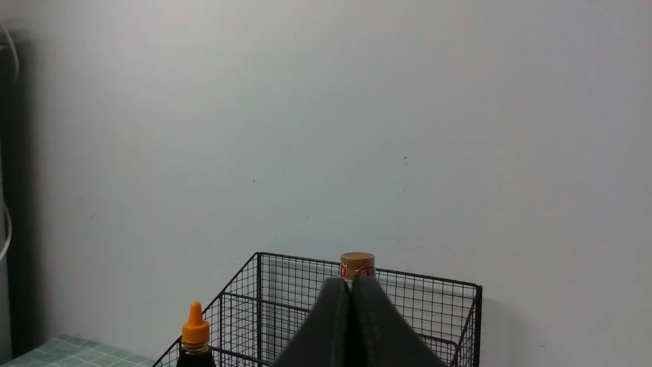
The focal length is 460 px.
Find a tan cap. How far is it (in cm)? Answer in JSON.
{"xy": [356, 263], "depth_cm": 43.3}
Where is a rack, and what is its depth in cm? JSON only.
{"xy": [433, 300], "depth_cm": 63.6}
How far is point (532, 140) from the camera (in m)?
0.55
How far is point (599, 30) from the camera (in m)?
0.51
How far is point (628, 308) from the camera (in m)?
0.53
